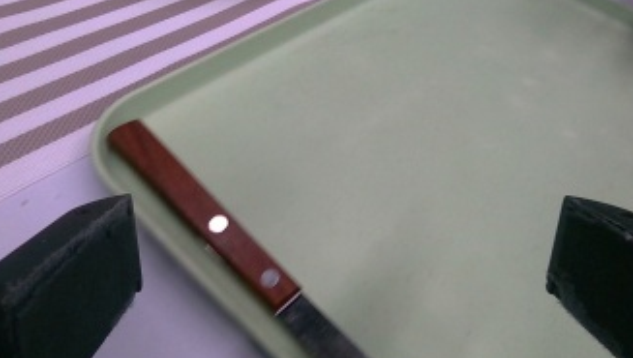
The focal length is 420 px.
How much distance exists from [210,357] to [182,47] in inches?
6.37

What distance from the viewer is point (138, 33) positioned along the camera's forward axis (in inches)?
8.81

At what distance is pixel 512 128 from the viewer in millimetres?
230

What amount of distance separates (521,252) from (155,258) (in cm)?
14.9

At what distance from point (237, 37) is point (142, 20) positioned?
0.053 meters

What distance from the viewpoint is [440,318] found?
15.5cm

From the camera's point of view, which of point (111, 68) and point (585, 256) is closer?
point (585, 256)

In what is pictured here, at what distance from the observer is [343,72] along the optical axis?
0.233 metres

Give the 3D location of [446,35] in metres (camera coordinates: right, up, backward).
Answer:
(0.084, 0.094, -0.276)

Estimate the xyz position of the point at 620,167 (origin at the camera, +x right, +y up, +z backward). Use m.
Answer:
(0.163, 0.006, -0.228)

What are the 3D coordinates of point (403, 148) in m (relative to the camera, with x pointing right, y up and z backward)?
(0.042, 0.015, -0.206)

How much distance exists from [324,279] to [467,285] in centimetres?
5.8

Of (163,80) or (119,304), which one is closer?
(119,304)

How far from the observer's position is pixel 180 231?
0.156 meters

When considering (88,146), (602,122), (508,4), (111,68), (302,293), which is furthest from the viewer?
(508,4)

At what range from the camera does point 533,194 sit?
0.665 ft

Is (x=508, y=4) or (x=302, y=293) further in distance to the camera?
(x=508, y=4)

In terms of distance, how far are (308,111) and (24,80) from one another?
13.4cm

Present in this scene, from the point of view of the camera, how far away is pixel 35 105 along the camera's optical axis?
0.596ft

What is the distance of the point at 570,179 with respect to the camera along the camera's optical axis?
0.215m

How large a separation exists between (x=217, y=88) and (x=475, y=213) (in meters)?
0.135

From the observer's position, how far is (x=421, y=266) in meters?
0.167

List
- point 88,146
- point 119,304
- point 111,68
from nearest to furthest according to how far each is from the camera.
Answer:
point 119,304 → point 88,146 → point 111,68
